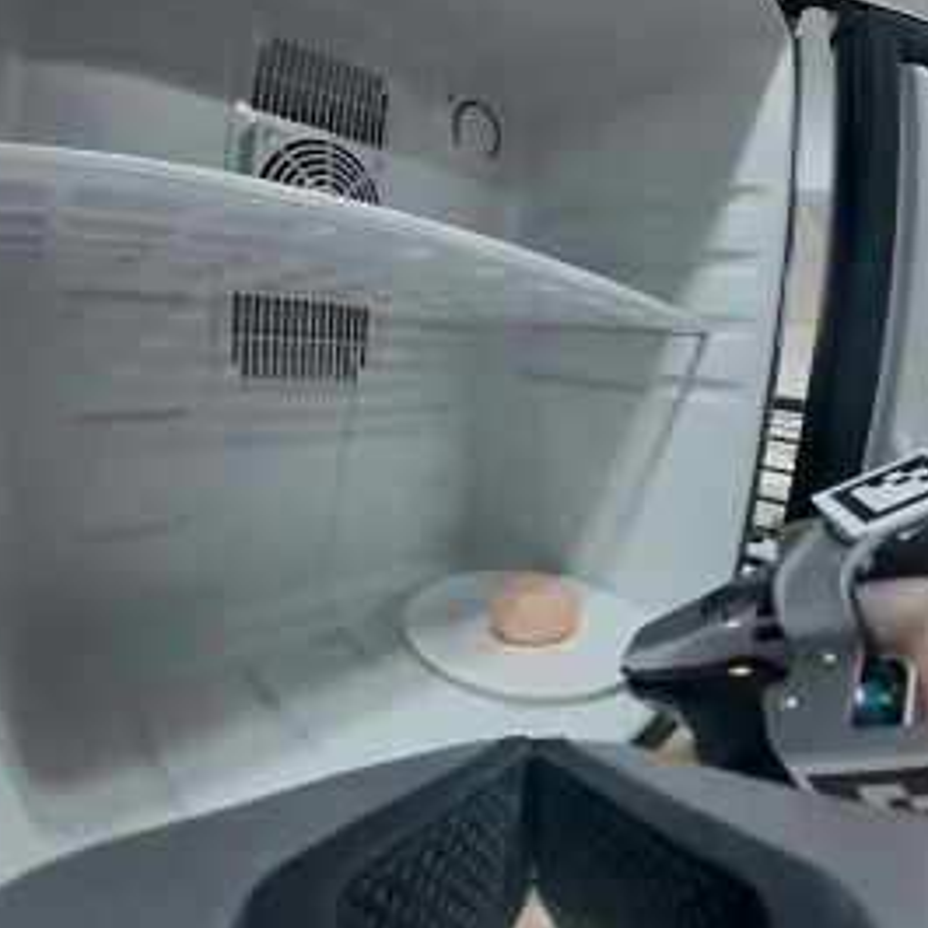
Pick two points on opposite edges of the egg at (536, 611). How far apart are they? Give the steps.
True size ≈ 5.5 cm
Endpoints: (492, 611), (579, 611)
Size in pixels = 579 - 492 = 87 px
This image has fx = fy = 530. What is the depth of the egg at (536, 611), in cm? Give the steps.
Distance = focal length × true size / size in pixels = 530 × 5.5 / 87 = 33.5 cm
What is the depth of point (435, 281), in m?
0.217
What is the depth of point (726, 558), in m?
0.327
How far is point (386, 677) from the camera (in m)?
0.276
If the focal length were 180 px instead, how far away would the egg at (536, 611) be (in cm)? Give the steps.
Distance = focal length × true size / size in pixels = 180 × 5.5 / 87 = 11.4 cm
